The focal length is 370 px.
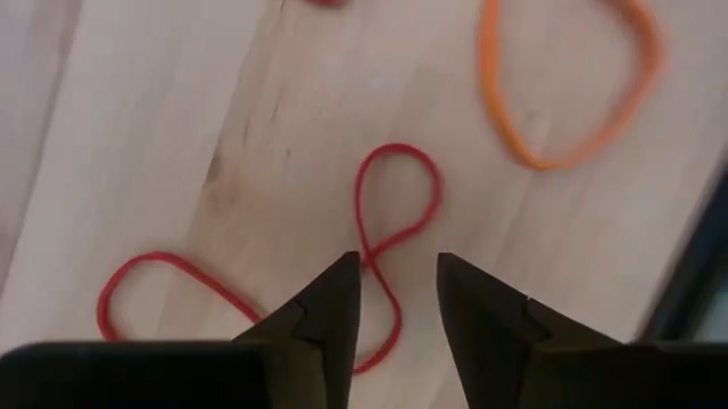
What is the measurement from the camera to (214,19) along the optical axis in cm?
10.2

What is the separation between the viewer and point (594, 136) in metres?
0.111

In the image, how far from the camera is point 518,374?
0.197ft

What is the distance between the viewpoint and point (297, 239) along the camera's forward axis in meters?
0.112

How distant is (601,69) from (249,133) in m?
0.105

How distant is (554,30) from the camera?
10.6cm

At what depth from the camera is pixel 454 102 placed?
0.108 metres

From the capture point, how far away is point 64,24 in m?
0.100

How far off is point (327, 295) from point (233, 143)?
0.186ft

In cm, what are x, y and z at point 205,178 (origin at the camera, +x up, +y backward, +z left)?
(0.9, -10.8, 4.7)

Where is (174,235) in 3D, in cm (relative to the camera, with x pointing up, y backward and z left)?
(-0.8, -11.0, 5.8)

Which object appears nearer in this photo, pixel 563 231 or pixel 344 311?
pixel 344 311

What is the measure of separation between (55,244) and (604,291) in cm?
17.1

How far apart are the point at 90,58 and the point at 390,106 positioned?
8.5 cm

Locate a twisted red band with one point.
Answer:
[387, 245]

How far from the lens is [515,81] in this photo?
108 mm

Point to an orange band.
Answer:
[569,92]

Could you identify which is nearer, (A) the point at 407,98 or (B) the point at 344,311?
(B) the point at 344,311
